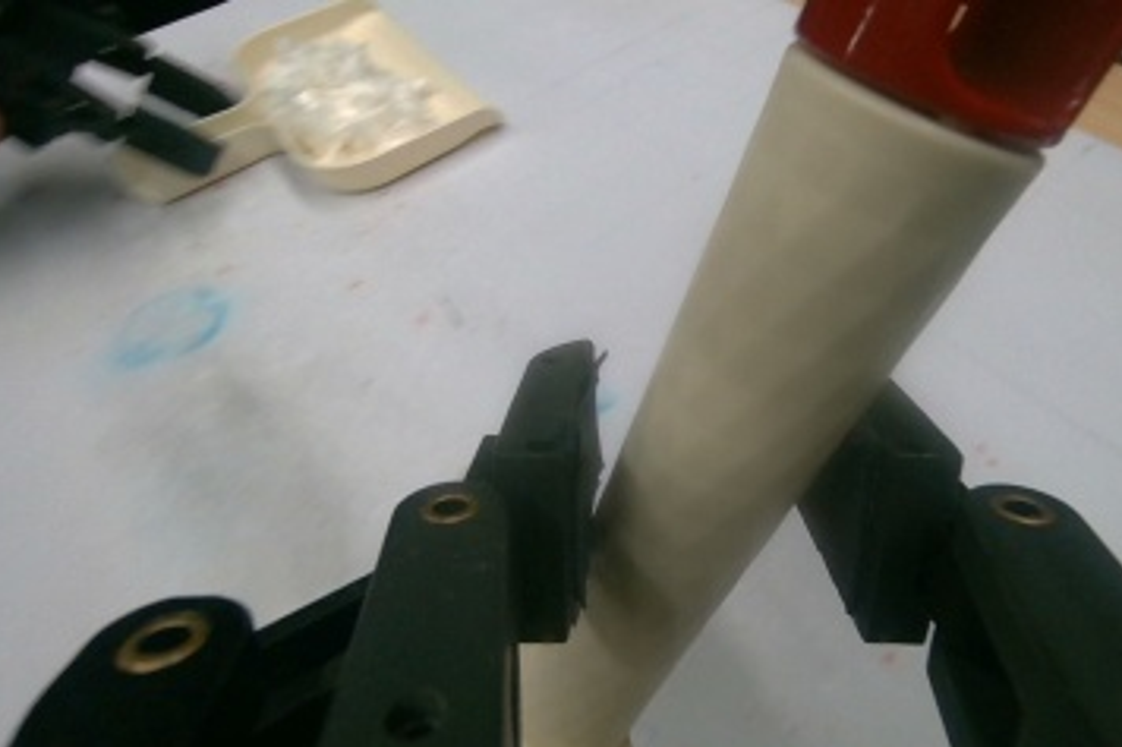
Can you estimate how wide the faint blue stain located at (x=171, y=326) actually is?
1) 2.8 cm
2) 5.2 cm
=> 2) 5.2 cm
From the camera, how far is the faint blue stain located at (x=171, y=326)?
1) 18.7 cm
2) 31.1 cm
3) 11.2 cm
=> 2) 31.1 cm
